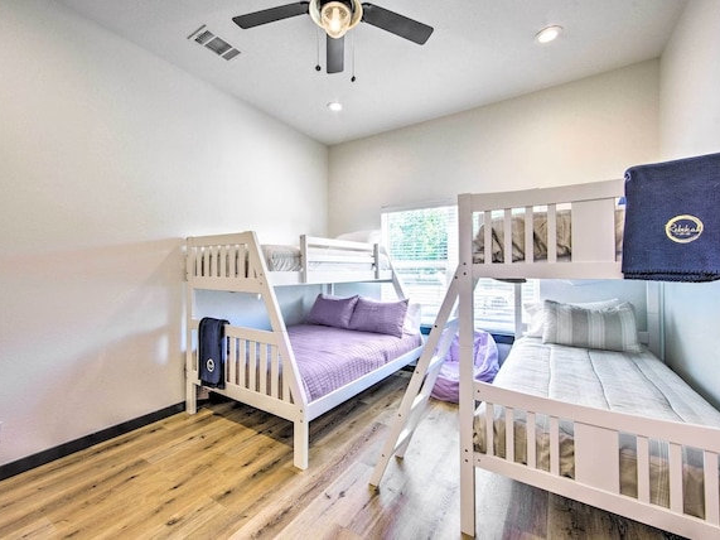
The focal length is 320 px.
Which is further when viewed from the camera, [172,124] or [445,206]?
[445,206]

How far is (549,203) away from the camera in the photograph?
1.22m

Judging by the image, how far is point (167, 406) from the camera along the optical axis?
2461 mm

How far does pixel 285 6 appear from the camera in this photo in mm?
1641

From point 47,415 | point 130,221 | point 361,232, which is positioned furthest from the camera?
point 361,232

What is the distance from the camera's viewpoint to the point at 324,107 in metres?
3.19

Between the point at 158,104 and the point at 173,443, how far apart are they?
2.46m

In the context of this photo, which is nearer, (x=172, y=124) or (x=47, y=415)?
(x=47, y=415)

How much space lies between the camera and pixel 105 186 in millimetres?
2147

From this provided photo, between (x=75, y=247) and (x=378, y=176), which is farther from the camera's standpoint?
(x=378, y=176)

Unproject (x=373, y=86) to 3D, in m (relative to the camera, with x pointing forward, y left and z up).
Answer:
(2.81, -0.12, 1.62)

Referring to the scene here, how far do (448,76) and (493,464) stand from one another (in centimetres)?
279

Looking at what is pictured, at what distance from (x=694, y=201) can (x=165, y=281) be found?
9.72ft

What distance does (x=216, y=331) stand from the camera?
7.72 ft

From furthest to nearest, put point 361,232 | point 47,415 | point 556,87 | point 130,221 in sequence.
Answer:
point 361,232, point 556,87, point 130,221, point 47,415

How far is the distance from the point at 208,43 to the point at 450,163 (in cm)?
235

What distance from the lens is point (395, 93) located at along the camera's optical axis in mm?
2931

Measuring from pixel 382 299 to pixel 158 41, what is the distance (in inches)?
120

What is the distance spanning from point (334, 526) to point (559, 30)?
3216 millimetres

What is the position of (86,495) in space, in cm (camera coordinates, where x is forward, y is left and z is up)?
(162, 140, -115)

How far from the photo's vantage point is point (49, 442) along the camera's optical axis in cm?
190

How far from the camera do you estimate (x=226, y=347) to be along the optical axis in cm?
236

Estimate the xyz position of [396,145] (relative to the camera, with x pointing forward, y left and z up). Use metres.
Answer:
(3.67, -0.42, 1.43)
